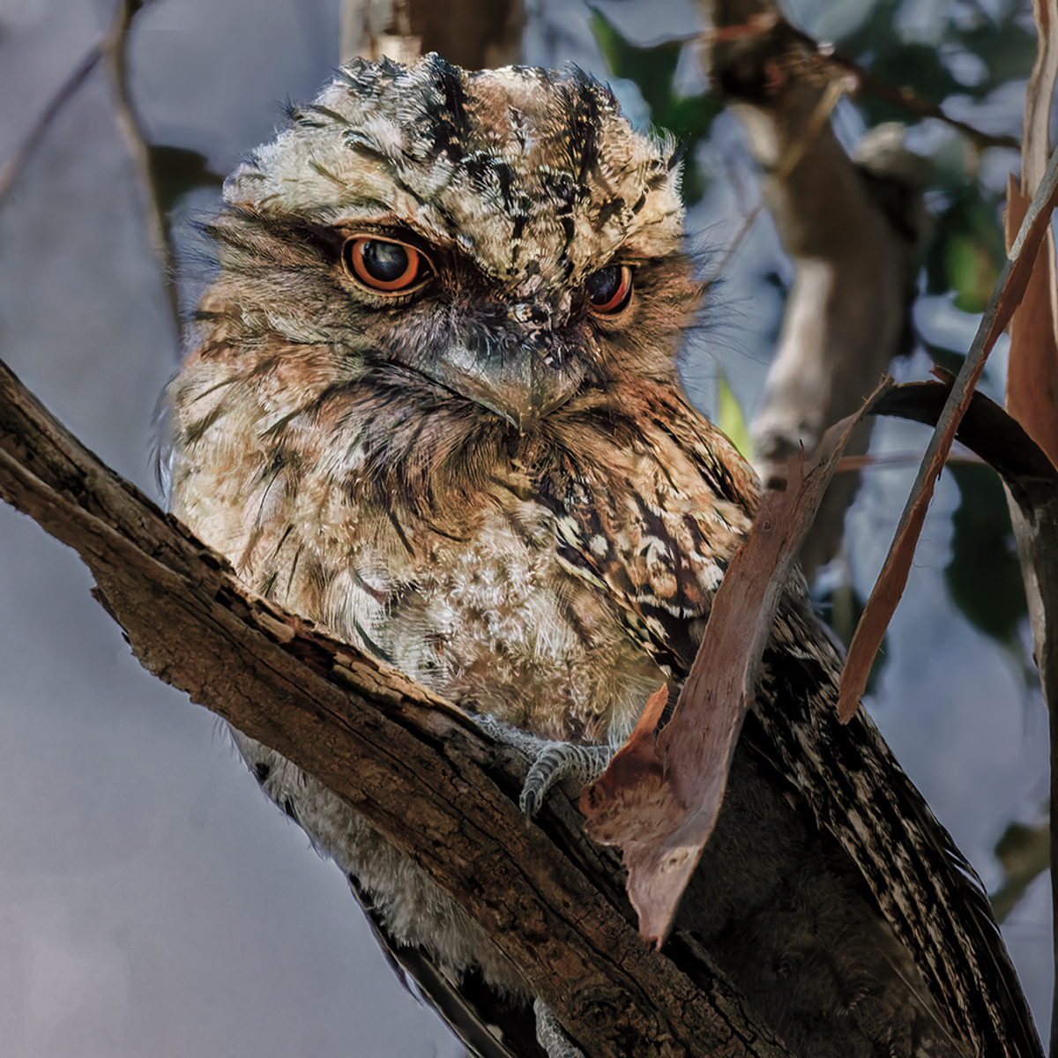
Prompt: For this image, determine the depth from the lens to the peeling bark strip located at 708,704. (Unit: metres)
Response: 0.303 m

